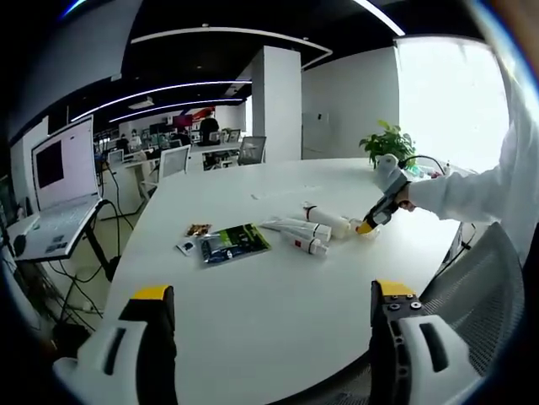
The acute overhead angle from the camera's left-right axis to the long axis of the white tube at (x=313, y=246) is 43 deg.
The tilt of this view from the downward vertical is 66 deg.
